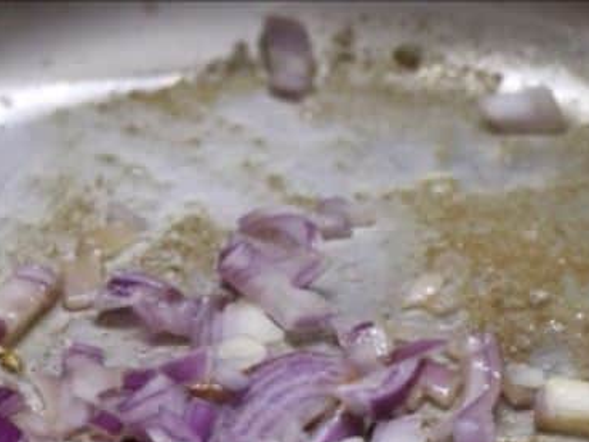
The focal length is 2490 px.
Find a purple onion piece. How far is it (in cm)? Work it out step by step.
Location: (287, 56)
Opposite edges: (277, 15), (296, 98)
Size in the image = √((296 - 277)² + (98 - 15)²) = 85 px
Real size ≈ 1.7 cm
Depth = focal length · real size / size in the image = 2490 · 1.7 / 85 = 49.8 cm
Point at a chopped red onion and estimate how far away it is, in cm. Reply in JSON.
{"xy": [479, 397], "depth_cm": 42.0}
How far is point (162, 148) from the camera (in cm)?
47.9
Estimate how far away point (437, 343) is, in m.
0.428
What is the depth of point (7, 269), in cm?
45.6
